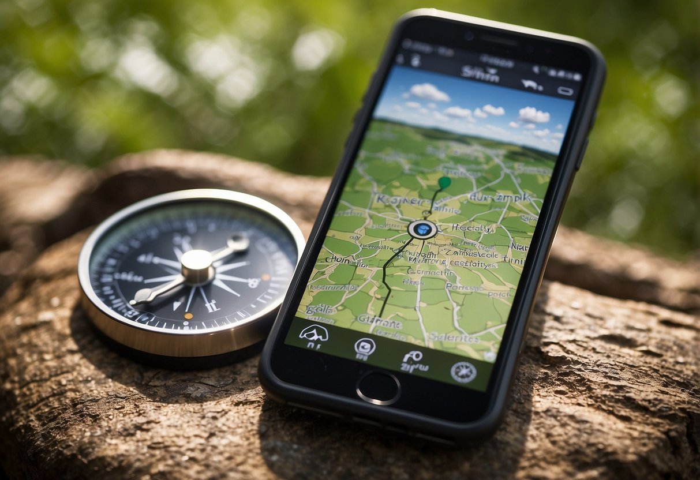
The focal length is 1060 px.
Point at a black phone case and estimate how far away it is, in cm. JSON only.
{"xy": [528, 275], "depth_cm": 32.4}
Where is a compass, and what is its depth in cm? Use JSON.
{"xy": [189, 273], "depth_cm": 34.3}
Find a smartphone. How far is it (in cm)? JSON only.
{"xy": [437, 229], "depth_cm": 34.0}
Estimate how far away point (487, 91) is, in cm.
36.0
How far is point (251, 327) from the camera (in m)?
0.331
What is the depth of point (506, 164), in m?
0.347
